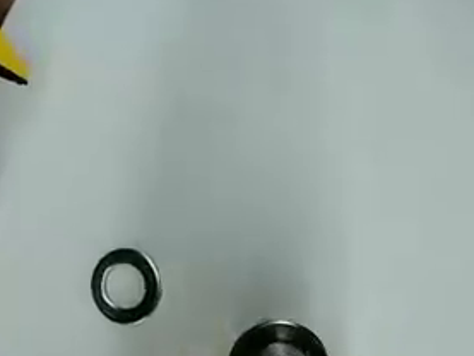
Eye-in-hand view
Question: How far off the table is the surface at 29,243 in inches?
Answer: Its height is 0.0 in.

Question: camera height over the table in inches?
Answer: The camera is at 6.6 in.

